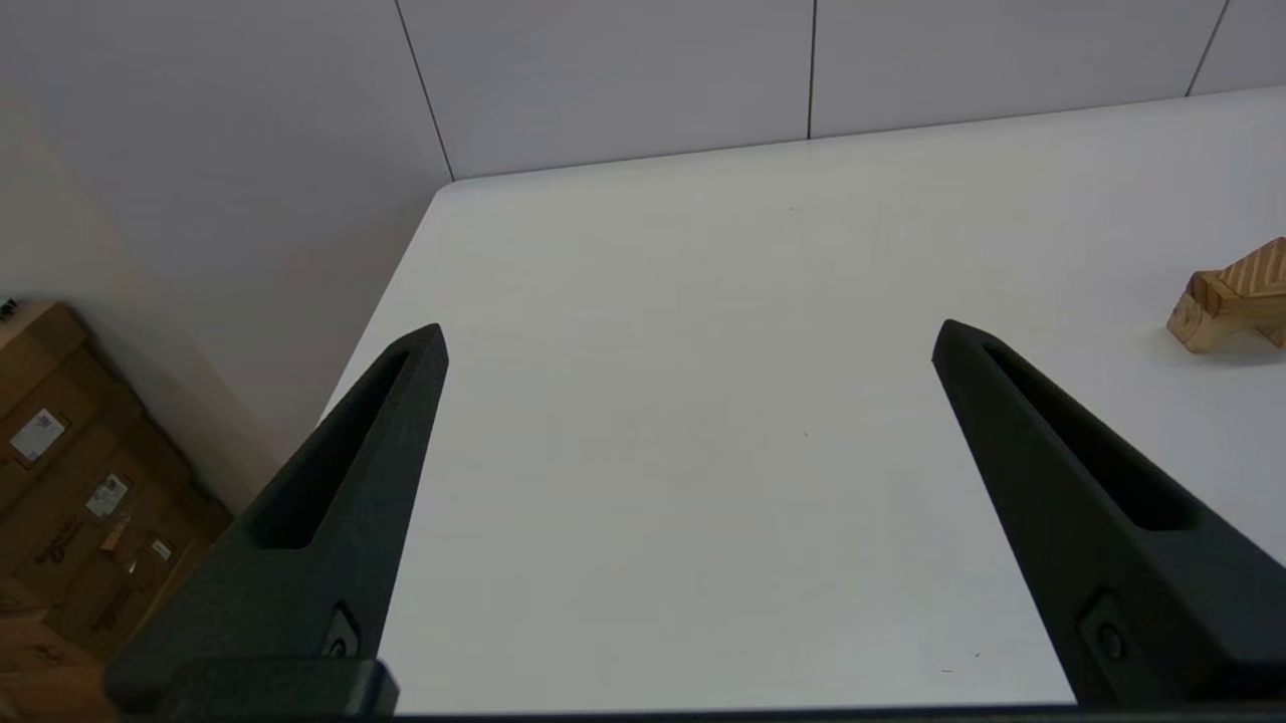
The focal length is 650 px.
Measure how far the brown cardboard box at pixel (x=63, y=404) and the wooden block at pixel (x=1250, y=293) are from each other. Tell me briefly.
Around 1283mm.
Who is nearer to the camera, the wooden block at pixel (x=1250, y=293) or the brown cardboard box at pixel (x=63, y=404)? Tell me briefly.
It looks like the wooden block is nearer.
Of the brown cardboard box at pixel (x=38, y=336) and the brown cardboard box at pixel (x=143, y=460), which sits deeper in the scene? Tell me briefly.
It would be the brown cardboard box at pixel (x=143, y=460).
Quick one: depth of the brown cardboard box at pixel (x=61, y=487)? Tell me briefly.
Approximately 886mm.
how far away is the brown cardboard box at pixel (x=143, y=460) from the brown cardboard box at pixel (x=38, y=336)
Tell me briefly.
About 255mm, straight-line.
